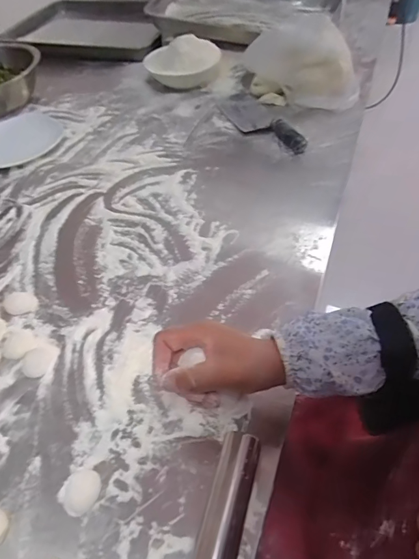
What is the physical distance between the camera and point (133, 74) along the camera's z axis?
3.109ft

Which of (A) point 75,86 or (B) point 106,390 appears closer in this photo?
(B) point 106,390

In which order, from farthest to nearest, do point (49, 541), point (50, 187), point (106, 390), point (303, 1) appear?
point (303, 1) → point (50, 187) → point (106, 390) → point (49, 541)

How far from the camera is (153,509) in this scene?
1.232 feet

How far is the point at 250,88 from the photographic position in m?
0.801

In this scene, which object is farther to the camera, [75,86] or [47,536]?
[75,86]

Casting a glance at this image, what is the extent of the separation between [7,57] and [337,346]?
3.204ft

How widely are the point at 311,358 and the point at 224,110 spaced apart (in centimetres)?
61.6

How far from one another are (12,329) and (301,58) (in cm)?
65.8

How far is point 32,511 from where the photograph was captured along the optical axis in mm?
381

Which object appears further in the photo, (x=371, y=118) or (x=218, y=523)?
(x=371, y=118)

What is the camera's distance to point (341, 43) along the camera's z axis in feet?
2.275

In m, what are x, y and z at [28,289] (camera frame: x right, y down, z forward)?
(-0.252, 0.014, 0.561)

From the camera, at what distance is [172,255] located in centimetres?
58.0

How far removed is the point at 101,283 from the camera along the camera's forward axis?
55.9 cm

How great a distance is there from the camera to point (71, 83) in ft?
3.208

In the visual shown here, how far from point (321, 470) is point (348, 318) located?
20.4 cm

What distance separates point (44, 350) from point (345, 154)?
56.6 cm

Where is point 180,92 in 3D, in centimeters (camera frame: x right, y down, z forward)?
(-6.1, -39.3, 84.9)

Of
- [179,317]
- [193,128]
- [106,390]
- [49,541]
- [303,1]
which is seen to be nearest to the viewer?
[49,541]

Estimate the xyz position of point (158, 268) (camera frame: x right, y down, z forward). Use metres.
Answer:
(-0.072, -0.015, 0.570)

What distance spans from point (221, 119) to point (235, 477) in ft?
2.131

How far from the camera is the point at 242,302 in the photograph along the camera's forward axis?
518mm
